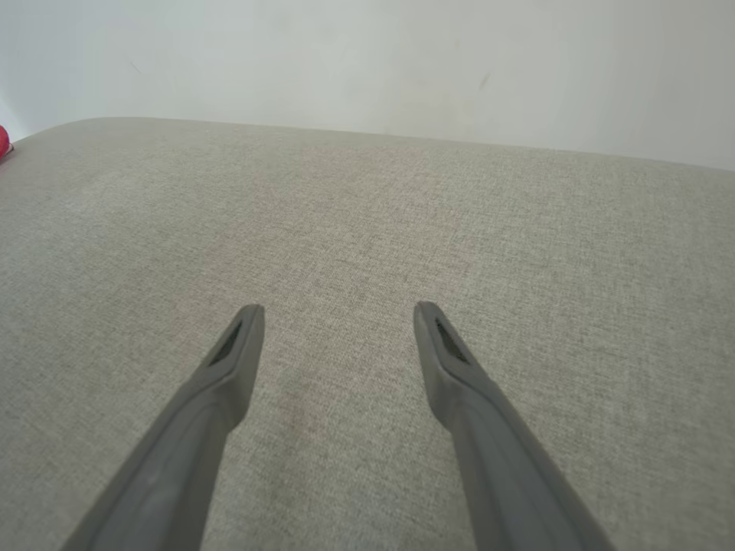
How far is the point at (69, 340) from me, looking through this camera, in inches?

6.3

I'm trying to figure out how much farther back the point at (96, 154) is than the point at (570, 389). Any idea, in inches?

9.2

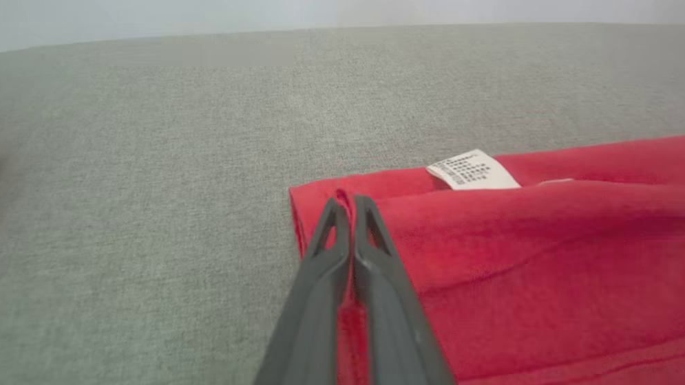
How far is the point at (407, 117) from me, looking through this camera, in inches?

8.1

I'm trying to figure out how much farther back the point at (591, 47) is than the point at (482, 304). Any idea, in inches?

7.1

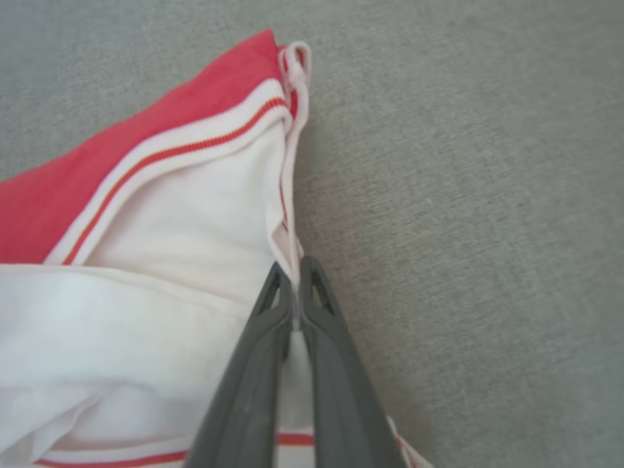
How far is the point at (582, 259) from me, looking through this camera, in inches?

4.6

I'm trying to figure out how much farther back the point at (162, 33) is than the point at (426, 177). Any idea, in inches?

1.3

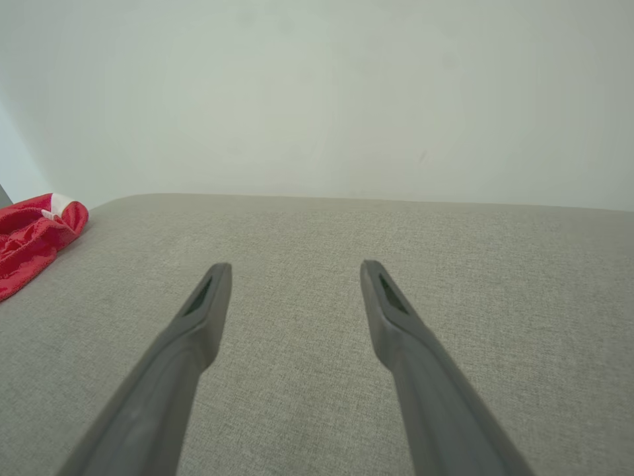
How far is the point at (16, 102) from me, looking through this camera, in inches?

34.2

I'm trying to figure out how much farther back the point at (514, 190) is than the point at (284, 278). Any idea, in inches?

9.2

